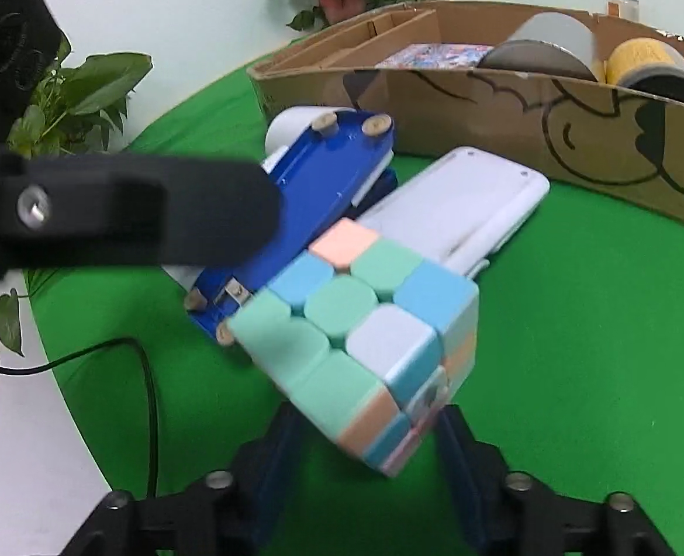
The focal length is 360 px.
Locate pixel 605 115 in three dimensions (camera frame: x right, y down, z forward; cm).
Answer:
(12.3, -8.2, 12.3)

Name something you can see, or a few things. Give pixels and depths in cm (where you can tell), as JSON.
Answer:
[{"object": "black cable", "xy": [151, 407]}, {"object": "pastel puzzle cube", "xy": [360, 344], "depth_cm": 8.4}, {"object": "tray", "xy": [307, 204], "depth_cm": 16.1}]

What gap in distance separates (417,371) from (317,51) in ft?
1.219

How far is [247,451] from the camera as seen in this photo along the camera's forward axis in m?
0.084

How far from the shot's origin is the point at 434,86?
0.572ft

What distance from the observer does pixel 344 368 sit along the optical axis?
81 mm

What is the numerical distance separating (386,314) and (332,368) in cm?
1.9

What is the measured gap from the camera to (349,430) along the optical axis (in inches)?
2.84

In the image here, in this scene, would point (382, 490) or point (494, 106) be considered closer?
point (382, 490)

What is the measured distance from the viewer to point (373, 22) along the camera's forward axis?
1.242 ft

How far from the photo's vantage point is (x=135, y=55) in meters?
0.316

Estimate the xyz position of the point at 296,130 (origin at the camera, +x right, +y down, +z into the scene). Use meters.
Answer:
(-0.027, -0.086, 0.194)

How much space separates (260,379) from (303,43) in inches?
13.49

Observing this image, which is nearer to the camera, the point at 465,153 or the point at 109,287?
the point at 465,153

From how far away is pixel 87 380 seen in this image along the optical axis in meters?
0.187

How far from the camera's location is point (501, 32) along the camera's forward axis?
1.225 ft

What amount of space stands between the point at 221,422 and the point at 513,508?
0.124 metres

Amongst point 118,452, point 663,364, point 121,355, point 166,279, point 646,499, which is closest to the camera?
point 646,499
